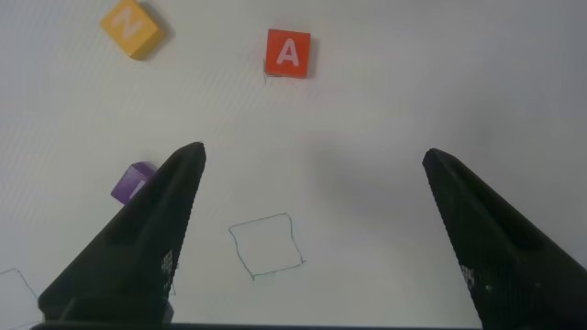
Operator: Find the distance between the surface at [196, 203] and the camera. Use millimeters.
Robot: That's 239 millimeters.
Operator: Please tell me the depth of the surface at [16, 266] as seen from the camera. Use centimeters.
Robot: Roughly 24.2 centimeters.
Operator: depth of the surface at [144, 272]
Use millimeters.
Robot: I'd say 75 millimeters.
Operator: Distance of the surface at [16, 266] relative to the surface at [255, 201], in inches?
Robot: Straight line: 8.1 inches.
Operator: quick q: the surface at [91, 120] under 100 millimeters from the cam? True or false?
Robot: False.
